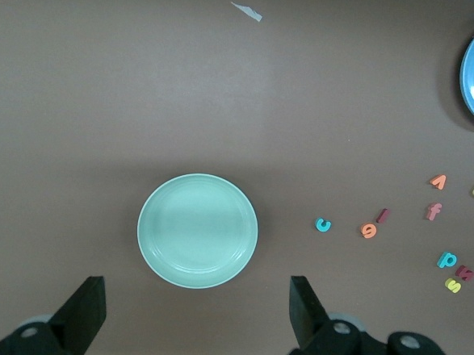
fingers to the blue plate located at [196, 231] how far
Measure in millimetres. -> 374
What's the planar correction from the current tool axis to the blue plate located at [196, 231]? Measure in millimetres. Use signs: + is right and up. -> -27, -84
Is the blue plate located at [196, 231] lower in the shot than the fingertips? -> no
